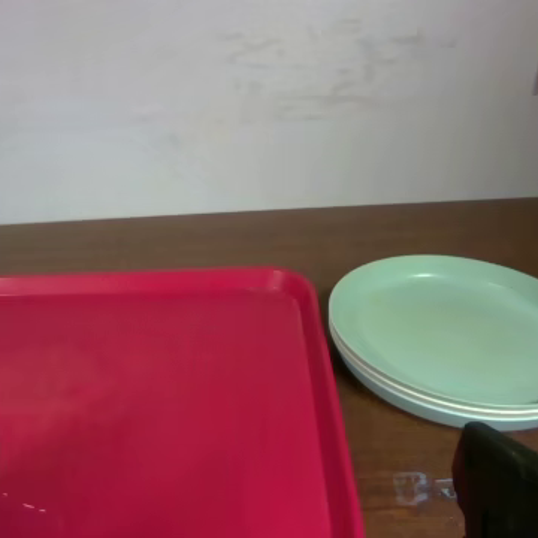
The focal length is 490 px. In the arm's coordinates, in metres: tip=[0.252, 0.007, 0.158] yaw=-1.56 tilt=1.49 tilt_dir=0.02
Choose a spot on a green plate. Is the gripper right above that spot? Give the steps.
Green plate: pixel (470, 331)
Going straight down, the gripper lands: below the image
Error right in the image: about 0.178 m
Error up in the image: about 0.234 m
Image right, in the arm's axes = (cos(yaw), sin(yaw)) = (cos(-1.56), sin(-1.56)) = (0.011, -1.000)
Image up, in the arm's axes = (-sin(yaw), cos(yaw)) = (1.000, 0.011)
Move = error right * image right + error up * image up = 0.178 * (0.011, -1.000) + 0.234 * (1.000, 0.011) = (0.236, -0.175) m
Goal = tip + move = (0.252, 0.007) + (0.236, -0.175) = (0.488, -0.168) m
Distance to move = sqrt(0.236^2 + (-0.175)^2) = 0.294 m
Lined up (within 0.02 m)? 0.294 >= 0.02, so no
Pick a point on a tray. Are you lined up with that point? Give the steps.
Tray: pixel (144, 378)
Going straight down, the gripper lands: below the image
Error right in the image: about -0.071 m
Error up in the image: about 0.205 m
Image right, in the arm's axes = (cos(yaw), sin(yaw)) = (cos(-1.56), sin(-1.56)) = (0.011, -1.000)
Image up, in the arm's axes = (-sin(yaw), cos(yaw)) = (1.000, 0.011)
Move = error right * image right + error up * image up = -0.071 * (0.011, -1.000) + 0.205 * (1.000, 0.011) = (0.204, 0.073) m
Goal = tip + move = (0.252, 0.007) + (0.204, 0.073) = (0.456, 0.080) m
Distance to move = sqrt(0.204^2 + 0.073^2) = 0.217 m
Lined up (within 0.02 m)? 0.217 >= 0.02, so no
